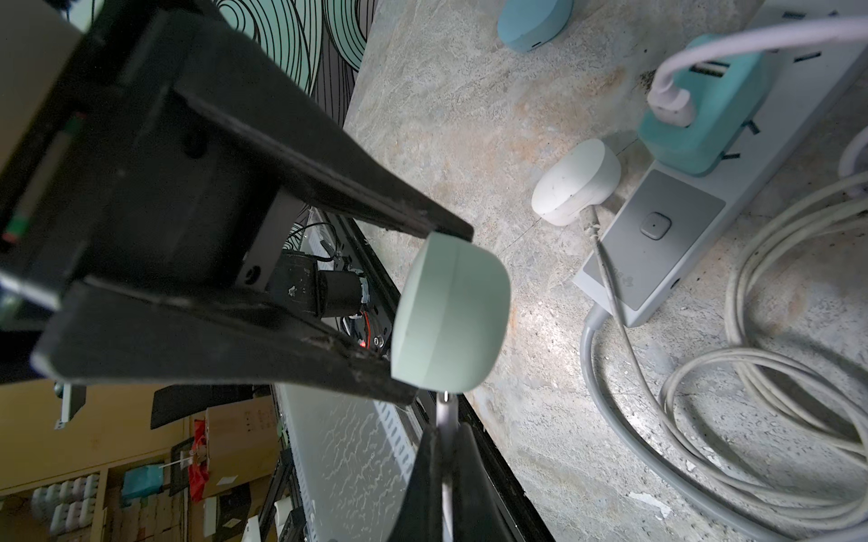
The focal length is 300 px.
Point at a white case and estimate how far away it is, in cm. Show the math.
Pixel: (575, 188)
Edges: (556, 162), (594, 204)
Size in pixels = sqrt((594 - 556)^2 + (204 - 162)^2) = 57 px
Physical size: about 3.7 cm
Distance from the camera = focal length * physical size / size in pixels = 300 * 3.7 / 57 = 19.5 cm
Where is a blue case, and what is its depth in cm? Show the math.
Pixel: (535, 23)
Edges: (497, 26), (564, 26)
Size in pixels = 564 - 497 = 67 px
Physical size: about 5.5 cm
Distance from the camera = focal length * physical size / size in pixels = 300 * 5.5 / 67 = 24.6 cm
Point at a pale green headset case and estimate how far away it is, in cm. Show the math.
Pixel: (451, 319)
Edges: (428, 390), (476, 246)
Size in pixels = sqrt((476 - 428)^2 + (390 - 246)^2) = 152 px
Physical size: about 3.6 cm
Distance from the camera = focal length * physical size / size in pixels = 300 * 3.6 / 152 = 7.1 cm
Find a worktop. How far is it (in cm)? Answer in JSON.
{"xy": [469, 118], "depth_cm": 31.7}
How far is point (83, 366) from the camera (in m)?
0.058
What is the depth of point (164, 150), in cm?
6.9
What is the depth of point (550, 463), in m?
0.236
